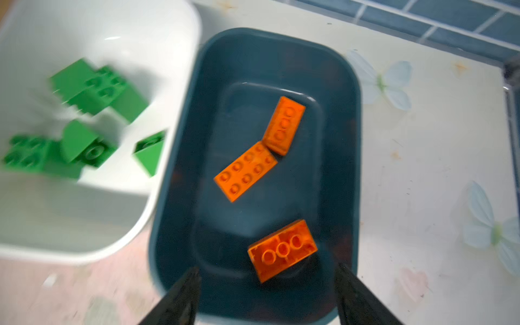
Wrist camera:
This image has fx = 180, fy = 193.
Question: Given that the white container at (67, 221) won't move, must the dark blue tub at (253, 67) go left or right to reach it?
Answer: left

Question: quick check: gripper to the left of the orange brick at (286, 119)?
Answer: yes

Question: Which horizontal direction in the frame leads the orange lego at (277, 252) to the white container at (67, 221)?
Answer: left

